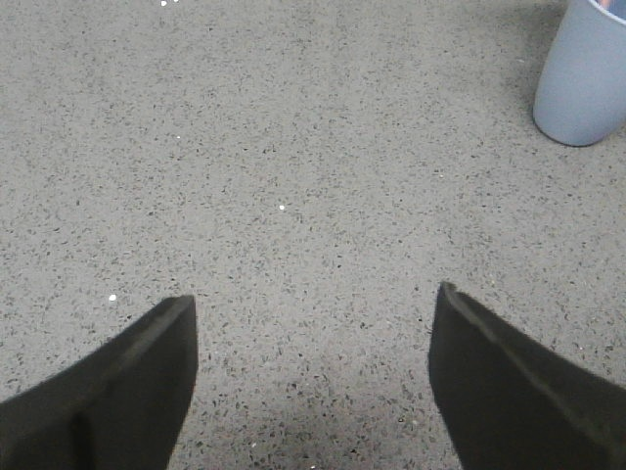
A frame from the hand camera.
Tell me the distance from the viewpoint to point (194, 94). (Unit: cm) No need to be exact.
38 cm

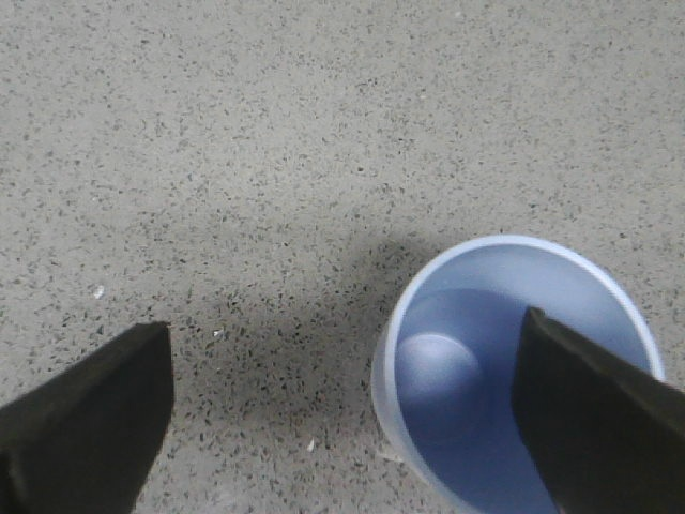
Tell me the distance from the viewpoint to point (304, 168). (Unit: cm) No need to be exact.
28 cm

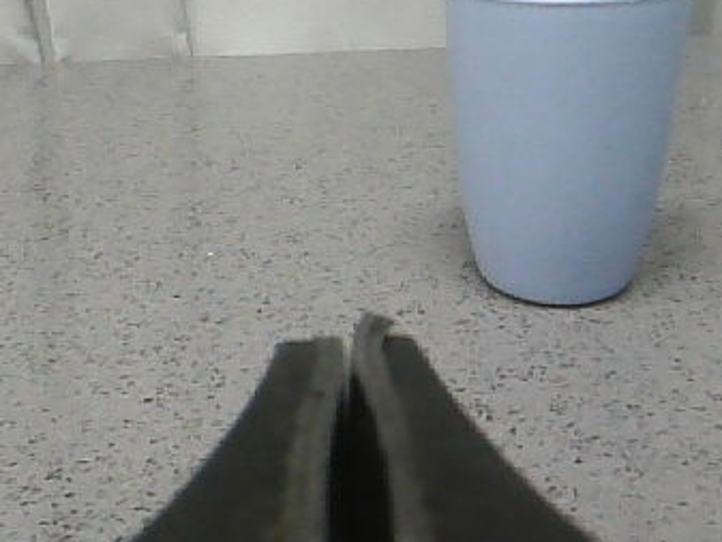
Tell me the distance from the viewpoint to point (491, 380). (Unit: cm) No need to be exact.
31 cm

